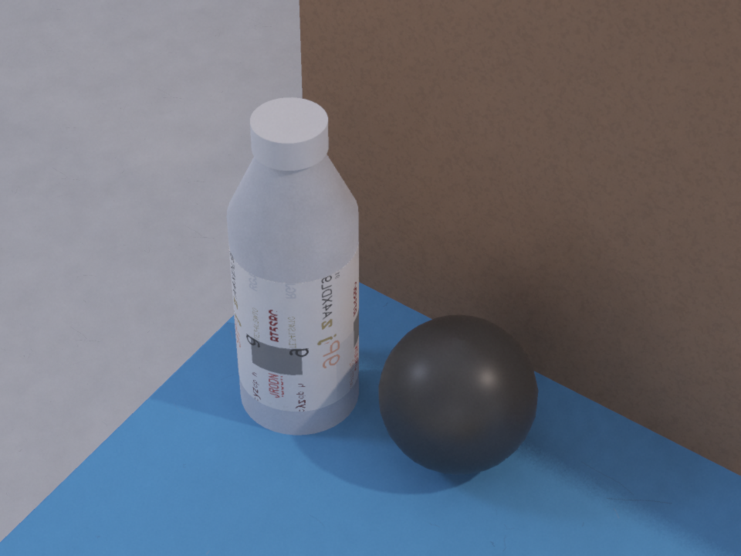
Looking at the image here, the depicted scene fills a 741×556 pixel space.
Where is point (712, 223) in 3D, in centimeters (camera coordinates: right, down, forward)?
(13.1, -2.1, 57.4)

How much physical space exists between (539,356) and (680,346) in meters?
0.078

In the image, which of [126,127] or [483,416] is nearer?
[483,416]

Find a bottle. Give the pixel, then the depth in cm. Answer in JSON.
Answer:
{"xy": [295, 274], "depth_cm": 59.4}

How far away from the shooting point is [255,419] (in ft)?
2.170

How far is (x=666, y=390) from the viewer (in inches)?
25.19

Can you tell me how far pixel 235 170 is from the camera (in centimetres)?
206.3

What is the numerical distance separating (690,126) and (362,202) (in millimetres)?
188

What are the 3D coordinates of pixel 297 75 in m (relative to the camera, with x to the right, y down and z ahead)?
(-0.109, -0.301, 2.235)

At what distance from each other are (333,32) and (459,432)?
0.594 ft

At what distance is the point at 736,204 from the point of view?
0.562m

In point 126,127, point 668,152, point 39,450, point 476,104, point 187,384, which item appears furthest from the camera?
point 126,127

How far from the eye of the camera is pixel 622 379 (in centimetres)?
65.3

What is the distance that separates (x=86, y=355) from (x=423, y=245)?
3.838ft

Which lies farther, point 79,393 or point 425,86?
point 79,393

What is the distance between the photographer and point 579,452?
25.59 inches

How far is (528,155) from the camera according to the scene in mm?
615

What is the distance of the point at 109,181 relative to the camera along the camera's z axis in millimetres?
2044
